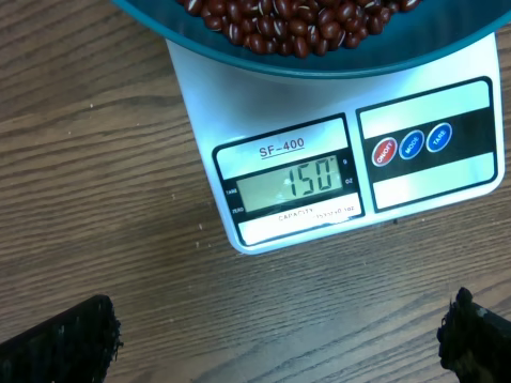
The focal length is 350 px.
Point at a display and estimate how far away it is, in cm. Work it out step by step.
Location: (311, 178)
Edge pixels: (242, 195), (338, 171)
Size in pixels = sqrt((338 - 242)**2 + (195 - 171)**2) = 99 px
Physical size ~ 5.1 cm
Distance = focal length * physical size / size in pixels = 350 * 5.1 / 99 = 18.0 cm
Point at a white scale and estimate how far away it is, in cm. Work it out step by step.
Location: (335, 155)
Edge pixels: (199, 148), (503, 141)
Size in pixels = sqrt((503 - 199)**2 + (148 - 141)**2) = 304 px
Physical size ~ 15.5 cm
Distance = focal length * physical size / size in pixels = 350 * 15.5 / 304 = 17.8 cm
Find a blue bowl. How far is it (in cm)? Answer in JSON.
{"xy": [411, 51], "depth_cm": 9.9}
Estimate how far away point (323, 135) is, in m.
0.173
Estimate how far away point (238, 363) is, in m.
0.217
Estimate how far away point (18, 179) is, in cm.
19.1
